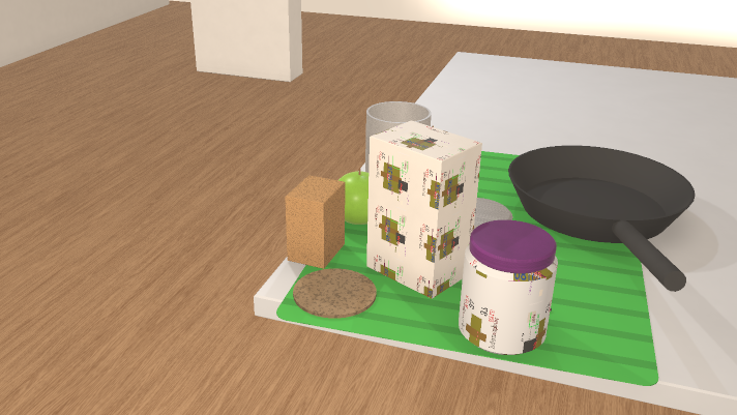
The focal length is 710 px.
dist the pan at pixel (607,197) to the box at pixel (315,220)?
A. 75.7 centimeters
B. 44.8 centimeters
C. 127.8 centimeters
B
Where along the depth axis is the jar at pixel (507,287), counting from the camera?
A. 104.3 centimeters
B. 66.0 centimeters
B
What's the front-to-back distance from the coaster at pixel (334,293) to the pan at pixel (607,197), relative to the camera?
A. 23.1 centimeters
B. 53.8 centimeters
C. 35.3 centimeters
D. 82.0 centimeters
A
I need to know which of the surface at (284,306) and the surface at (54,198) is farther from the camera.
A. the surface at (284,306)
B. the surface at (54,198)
B
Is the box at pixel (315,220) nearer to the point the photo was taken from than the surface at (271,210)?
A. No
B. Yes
B
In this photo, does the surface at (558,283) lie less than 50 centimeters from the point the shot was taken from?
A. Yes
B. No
B
